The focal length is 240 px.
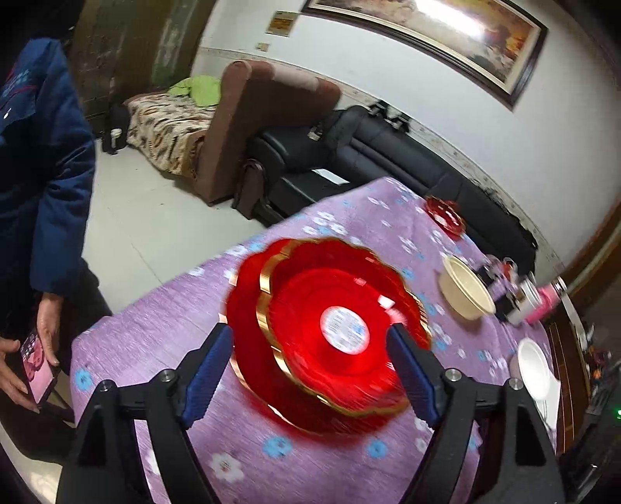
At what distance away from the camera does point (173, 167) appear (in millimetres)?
1334

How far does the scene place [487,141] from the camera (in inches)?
47.00

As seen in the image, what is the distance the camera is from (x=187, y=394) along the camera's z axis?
64 millimetres

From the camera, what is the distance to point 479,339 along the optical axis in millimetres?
356

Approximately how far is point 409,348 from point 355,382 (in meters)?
0.091

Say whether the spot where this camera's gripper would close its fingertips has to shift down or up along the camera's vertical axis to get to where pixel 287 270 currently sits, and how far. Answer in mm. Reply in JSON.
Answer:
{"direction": "up", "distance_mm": 27}

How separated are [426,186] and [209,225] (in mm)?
1384

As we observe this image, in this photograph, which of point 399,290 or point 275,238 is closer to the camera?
point 399,290

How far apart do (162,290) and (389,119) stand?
69.84 inches

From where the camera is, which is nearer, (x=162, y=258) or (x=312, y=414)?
(x=312, y=414)

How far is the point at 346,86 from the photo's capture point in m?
1.517

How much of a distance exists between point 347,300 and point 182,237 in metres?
1.233

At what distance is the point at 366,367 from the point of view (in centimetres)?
18.2

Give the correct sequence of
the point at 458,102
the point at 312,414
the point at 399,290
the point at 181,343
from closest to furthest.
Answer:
the point at 312,414 < the point at 181,343 < the point at 399,290 < the point at 458,102

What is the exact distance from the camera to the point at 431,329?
322 mm

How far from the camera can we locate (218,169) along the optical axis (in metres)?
1.235

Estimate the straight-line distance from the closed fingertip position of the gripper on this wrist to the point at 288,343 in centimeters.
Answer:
3.8

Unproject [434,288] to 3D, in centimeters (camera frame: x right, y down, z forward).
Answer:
(23.1, 5.1, 39.7)

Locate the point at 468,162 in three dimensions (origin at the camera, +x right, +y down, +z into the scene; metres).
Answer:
(1.154, -0.718, 1.344)

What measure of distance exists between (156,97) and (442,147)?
2543 mm

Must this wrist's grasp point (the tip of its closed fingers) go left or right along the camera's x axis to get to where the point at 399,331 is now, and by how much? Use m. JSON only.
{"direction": "right", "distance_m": 0.043}

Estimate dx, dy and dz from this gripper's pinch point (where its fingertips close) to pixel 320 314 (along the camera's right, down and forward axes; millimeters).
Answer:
(9, 11, 68)

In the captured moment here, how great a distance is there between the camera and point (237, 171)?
135.8 cm

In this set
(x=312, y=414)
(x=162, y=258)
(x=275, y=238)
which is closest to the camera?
(x=312, y=414)

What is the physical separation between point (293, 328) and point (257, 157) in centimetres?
129.9

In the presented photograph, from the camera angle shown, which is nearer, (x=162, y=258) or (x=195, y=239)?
(x=162, y=258)

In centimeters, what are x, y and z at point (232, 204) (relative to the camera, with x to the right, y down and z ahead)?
(-52.4, -37.7, 152.0)
